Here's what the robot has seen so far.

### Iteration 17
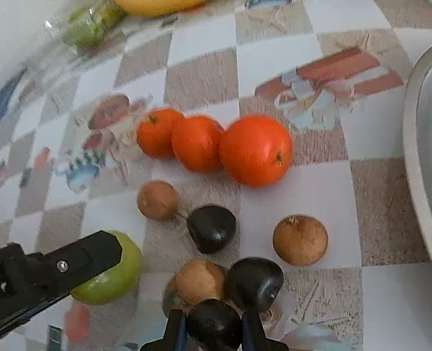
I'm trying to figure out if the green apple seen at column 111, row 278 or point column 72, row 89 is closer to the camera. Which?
the green apple seen at column 111, row 278
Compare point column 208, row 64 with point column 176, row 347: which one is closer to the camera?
point column 176, row 347
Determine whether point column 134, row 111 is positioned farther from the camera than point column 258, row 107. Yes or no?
yes

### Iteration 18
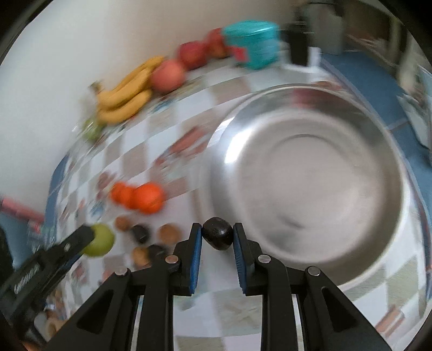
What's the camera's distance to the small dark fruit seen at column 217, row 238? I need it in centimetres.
roughly 11.2 centimeters
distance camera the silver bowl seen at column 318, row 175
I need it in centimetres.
roughly 15.6 centimeters

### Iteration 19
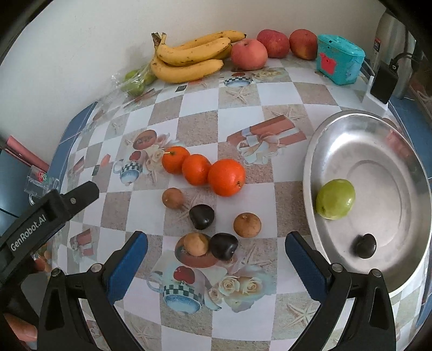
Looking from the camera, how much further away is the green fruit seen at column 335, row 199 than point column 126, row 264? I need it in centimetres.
roughly 4.9 centimeters
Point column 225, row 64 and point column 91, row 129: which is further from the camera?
point column 91, row 129
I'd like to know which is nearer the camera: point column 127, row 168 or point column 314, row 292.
point column 314, row 292

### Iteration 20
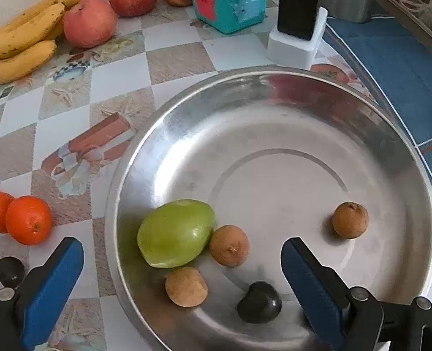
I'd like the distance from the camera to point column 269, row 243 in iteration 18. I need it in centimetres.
roughly 15.1 centimeters

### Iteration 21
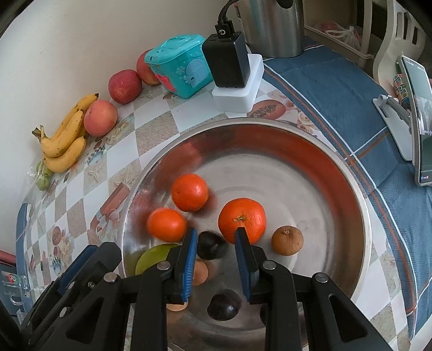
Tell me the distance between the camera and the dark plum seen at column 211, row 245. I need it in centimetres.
roughly 14.0 centimeters
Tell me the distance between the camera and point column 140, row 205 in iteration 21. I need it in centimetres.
roughly 17.1 centimeters

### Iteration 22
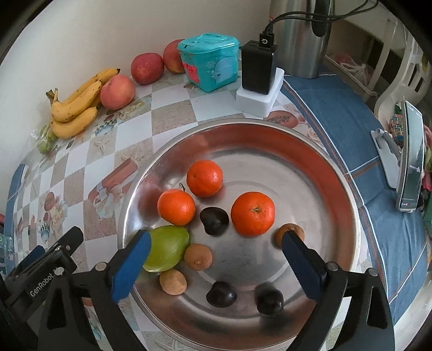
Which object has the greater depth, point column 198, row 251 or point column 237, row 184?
point column 237, row 184
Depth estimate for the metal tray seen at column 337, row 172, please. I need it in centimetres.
roughly 13.3 centimeters
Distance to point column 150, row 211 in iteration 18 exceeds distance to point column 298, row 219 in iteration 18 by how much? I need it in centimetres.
roughly 4.1 centimeters
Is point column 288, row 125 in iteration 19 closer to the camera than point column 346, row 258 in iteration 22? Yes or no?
no
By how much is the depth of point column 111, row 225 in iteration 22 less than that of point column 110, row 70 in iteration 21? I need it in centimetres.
13.0 centimeters
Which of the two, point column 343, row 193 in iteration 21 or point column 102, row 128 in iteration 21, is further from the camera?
point column 102, row 128 in iteration 21
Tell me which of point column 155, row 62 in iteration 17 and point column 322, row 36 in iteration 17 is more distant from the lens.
point column 155, row 62 in iteration 17
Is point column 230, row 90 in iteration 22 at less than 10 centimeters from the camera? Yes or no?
no
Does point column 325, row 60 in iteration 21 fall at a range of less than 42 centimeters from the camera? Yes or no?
yes
